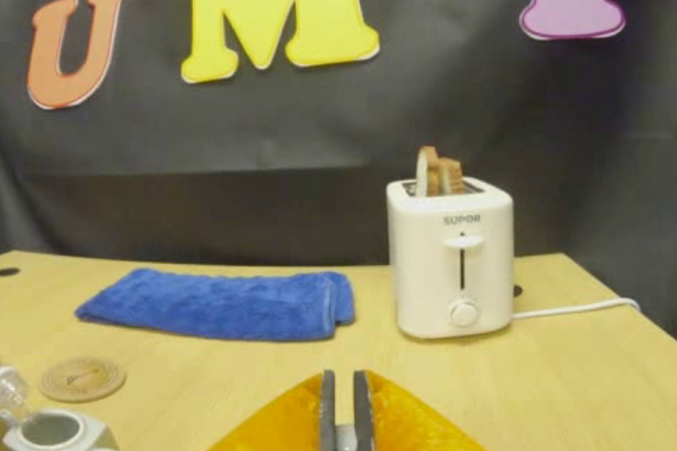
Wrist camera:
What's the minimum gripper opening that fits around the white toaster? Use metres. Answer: 0.125m.
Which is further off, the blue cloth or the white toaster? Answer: The blue cloth.
